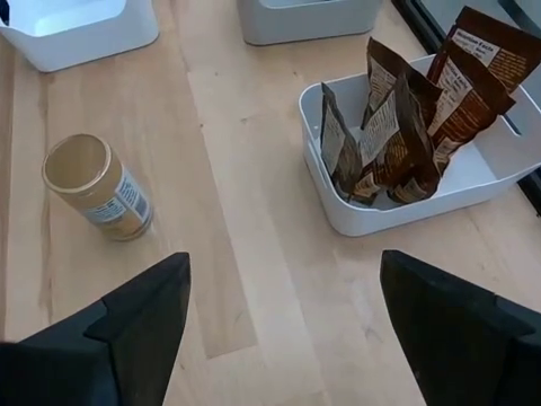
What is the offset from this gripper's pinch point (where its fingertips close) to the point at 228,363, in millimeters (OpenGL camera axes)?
(-42, -122, -208)

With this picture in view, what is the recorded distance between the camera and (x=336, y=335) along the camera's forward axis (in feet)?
1.069

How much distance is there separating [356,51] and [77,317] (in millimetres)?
492

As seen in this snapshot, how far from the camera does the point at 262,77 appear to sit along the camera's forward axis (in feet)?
1.528

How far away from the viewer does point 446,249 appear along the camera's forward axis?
0.357 meters

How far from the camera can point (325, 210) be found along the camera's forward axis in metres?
0.370

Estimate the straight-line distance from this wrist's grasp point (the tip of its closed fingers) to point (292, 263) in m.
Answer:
0.251

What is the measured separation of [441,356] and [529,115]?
33.9cm

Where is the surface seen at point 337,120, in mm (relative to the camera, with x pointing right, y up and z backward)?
(52, 65, -291)

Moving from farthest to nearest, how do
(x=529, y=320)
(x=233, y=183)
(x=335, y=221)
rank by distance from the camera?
1. (x=233, y=183)
2. (x=335, y=221)
3. (x=529, y=320)

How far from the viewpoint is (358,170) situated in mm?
284

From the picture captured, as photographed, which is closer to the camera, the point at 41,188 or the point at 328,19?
the point at 41,188

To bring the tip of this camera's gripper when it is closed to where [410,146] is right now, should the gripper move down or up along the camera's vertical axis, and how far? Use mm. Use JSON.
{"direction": "up", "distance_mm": 61}

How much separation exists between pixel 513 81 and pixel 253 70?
0.927 feet

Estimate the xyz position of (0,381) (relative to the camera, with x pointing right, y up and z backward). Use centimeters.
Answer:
(-2.7, -1.8, -3.5)

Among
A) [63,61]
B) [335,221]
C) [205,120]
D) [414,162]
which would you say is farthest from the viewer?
[63,61]

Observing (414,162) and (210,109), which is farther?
(210,109)

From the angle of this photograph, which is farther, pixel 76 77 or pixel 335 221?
pixel 76 77

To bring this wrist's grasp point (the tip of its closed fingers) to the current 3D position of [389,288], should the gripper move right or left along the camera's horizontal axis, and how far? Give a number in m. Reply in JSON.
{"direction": "right", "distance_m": 0.028}

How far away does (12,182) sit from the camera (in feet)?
1.343

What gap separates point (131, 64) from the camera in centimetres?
48.6

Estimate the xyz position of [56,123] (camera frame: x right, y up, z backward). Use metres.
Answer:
(-0.272, 0.101, -0.446)

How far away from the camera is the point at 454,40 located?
1.117 feet

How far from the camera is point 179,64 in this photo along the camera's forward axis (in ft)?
1.583

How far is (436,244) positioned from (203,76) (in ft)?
1.117

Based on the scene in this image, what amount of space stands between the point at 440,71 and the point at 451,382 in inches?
12.57

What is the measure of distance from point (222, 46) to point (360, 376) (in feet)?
1.404
